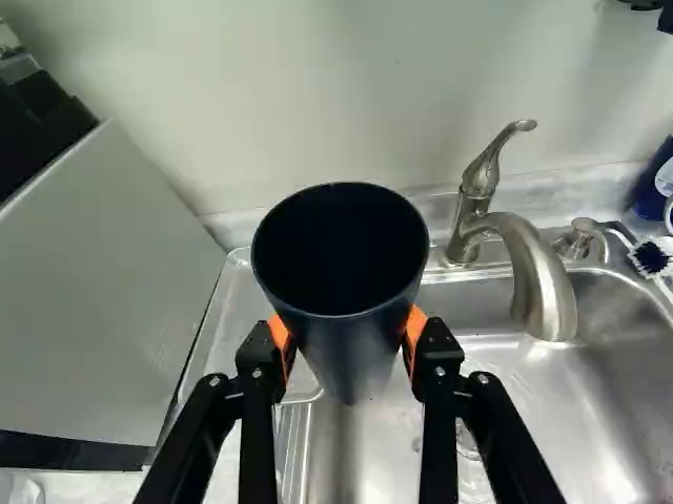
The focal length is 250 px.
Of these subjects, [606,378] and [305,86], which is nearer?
[305,86]

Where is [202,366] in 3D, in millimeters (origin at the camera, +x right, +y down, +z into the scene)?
(-243, 178, 425)

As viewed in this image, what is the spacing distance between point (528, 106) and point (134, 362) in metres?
0.665

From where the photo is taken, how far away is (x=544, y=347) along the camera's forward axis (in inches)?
21.36

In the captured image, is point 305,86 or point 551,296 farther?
point 305,86

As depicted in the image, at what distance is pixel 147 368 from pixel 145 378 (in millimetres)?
13

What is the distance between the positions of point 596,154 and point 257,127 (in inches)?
22.93

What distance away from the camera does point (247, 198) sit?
51.1cm

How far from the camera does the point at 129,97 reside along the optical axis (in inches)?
14.44

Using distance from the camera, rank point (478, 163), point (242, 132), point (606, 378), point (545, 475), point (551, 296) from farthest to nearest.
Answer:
point (606, 378) → point (242, 132) → point (478, 163) → point (551, 296) → point (545, 475)

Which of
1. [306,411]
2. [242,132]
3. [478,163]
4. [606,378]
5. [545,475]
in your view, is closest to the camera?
[545,475]

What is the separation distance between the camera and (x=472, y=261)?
18.00 inches

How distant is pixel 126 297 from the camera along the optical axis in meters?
0.327

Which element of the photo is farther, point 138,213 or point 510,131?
point 138,213

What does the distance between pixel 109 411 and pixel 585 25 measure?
746 millimetres

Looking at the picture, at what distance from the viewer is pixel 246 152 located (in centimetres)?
43.6

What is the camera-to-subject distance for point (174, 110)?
0.383m

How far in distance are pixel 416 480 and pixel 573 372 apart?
0.380 metres

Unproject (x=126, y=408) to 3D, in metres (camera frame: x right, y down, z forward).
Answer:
(-0.277, 0.186, 0.311)

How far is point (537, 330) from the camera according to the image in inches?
8.54

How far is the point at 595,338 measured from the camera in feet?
1.569

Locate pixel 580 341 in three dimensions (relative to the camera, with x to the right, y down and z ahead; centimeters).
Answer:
(48.2, 16.4, 50.7)

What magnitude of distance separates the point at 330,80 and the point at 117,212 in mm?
337
